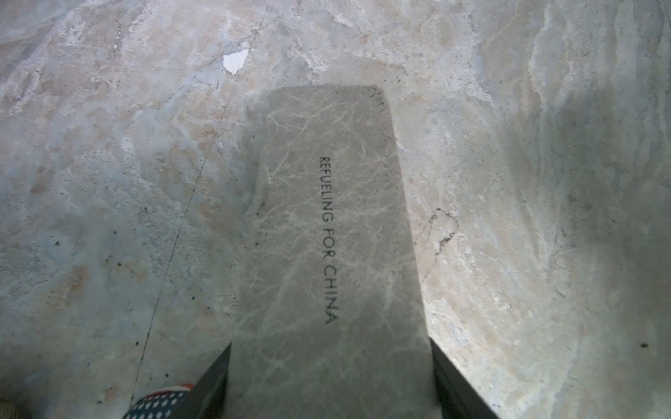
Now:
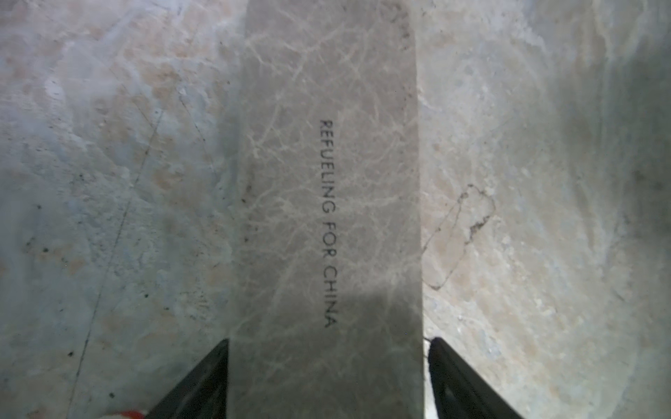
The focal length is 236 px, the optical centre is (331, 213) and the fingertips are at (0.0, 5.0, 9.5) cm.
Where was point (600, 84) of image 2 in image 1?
[538, 129]
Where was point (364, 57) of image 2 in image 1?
[352, 117]
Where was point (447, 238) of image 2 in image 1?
[422, 250]
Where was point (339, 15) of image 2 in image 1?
[333, 96]
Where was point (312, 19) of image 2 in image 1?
[314, 99]
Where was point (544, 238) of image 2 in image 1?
[498, 249]
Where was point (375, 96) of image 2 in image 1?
[362, 140]
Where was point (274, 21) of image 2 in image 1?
[288, 102]
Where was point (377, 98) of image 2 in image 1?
[364, 141]
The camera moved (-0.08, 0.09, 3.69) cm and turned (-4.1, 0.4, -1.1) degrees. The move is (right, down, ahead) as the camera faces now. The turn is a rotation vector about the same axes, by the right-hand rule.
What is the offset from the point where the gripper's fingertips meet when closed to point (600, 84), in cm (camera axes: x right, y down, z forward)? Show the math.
In image 1: (538, 129)
Lens distortion: small
Without the rotation = (538, 129) rotated by (4.1, -0.4, 1.1) degrees = (543, 114)
Disparity in x = 543 - 600 = -57 px
Pixels from centre = 543 - 331 = 212 px
Depth = (focal length · move right - pixels from centre · move ahead) / disparity = (236 · (-0.08) - 212 · 3.69) / (-57) = (-18.88 - 782.28) / (-57) = -801.16 / (-57) = 14.1 cm
Right of the camera ≈ 16.2 cm
Down from the camera ≈ -7.3 cm
Offset = (right, down, depth) - fingertips = (16.2, -7.3, 14.1) - (0.0, 5.0, 9.5) = (16.2, -12.3, 4.6) cm
Between the fingers? no
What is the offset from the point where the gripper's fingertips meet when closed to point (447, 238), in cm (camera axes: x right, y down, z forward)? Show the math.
In image 1: (422, 250)
Lens distortion: small
Without the rotation = (422, 250) rotated by (4.1, -0.4, 1.1) degrees = (419, 234)
Disparity in x = 419 - 447 = -28 px
Pixels from centre = 419 - 331 = 88 px
Depth = (focal length · move right - pixels from centre · move ahead) / disparity = (236 · (-0.08) - 88 · 3.69) / (-28) = (-18.88 - 324.72) / (-28) = -343.6 / (-28) = 12.3 cm
Right of the camera = (x - centre x) · depth / focal length = (447 - 331) · 12.3 / 236 = 6.0 cm
Down from the camera = (y - centre y) · depth / focal length = (238 - 213) · 12.3 / 236 = 1.3 cm
Offset = (right, down, depth) - fingertips = (6.0, 1.3, 12.3) - (0.0, 5.0, 9.5) = (6.0, -3.7, 2.8) cm
Between the fingers? no
